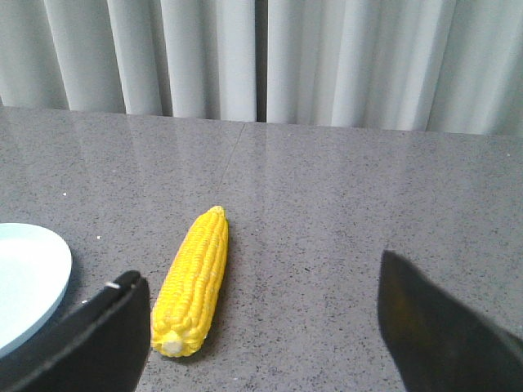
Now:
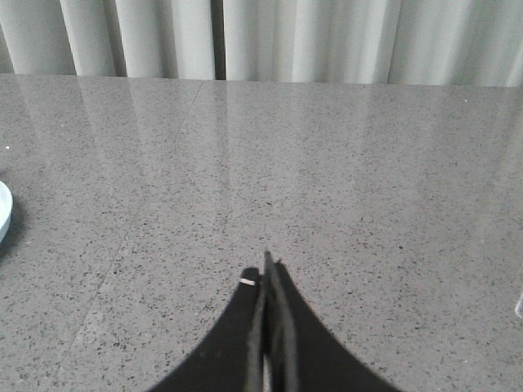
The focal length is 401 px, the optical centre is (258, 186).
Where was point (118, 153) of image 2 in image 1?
[164, 204]
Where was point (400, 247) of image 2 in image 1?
hidden
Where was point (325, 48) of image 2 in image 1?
[365, 94]
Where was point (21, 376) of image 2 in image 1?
out of view
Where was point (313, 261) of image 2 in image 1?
[349, 340]
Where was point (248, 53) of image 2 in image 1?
[288, 97]
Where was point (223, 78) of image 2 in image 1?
[263, 120]
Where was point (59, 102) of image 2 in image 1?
[110, 144]
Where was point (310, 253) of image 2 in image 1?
[346, 330]
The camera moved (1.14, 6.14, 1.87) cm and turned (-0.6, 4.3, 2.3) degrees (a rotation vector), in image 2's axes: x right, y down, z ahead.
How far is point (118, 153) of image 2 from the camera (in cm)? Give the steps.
In image 1: (164, 204)
Lens distortion: small
Corrected for the turn = (164, 204) rotated by (0.6, -4.3, -2.3) degrees = (132, 205)
Shift in y = 205 - 153 = 52 px
Pixels from centre = 205 - 186 = 19 px
Depth = (focal length * move down - pixels from centre * move ahead) / shift = (401 * 6.14 - 19 * 1.87) / 52 = (2462.14 - 35.53) / 52 = 2426.61 / 52 = 46.7 cm
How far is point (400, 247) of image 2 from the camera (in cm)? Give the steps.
In image 1: hidden, so can't triangulate
Depth ~ 34.1 cm
